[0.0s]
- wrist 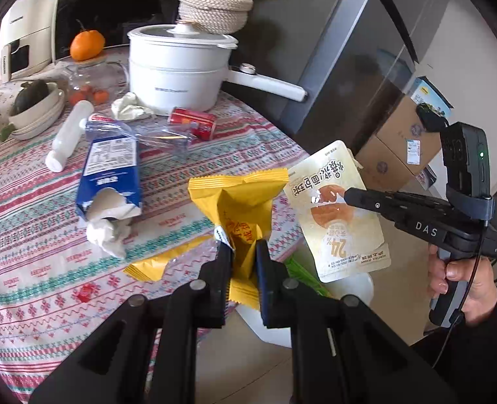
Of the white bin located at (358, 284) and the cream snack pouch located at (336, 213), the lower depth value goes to the cream snack pouch.
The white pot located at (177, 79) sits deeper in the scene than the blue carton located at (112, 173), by 3.5 inches.
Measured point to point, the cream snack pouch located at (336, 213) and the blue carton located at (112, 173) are 10.6 inches apart.
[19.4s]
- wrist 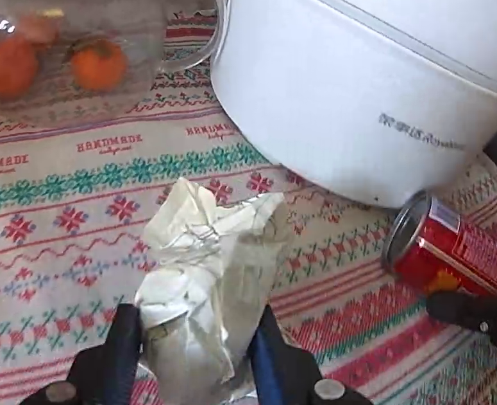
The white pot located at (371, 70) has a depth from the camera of 7.2 inches.
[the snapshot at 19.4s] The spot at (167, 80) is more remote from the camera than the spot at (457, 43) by 4.9 inches.
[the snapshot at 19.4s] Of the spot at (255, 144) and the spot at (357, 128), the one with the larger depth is the spot at (255, 144).
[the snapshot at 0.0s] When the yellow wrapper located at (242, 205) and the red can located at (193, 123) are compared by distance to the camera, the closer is the yellow wrapper.
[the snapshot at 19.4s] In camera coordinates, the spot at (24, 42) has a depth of 7.7 inches.
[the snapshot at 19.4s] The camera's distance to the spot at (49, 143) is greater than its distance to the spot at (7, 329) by 2.8 inches.
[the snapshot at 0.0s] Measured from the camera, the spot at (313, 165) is 8.3 inches away.
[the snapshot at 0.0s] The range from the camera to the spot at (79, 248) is 7.2 inches.
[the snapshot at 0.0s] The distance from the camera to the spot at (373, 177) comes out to 38.5 inches.
